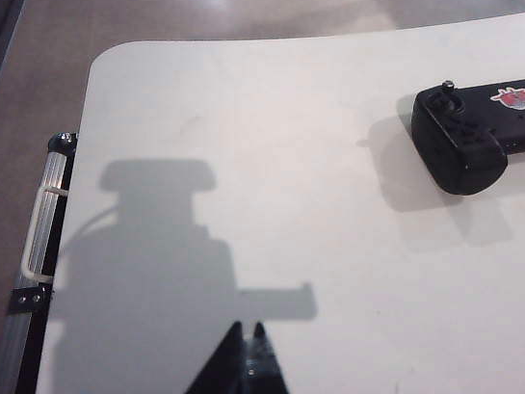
the remote control less than 70 cm from the end effector fingertips
a) No b) Yes
Answer:
b
How far apart sideways are the gripper tips and the cartoon sticker, and in what direction?
a) 22 cm right b) 22 cm left
Answer:
a
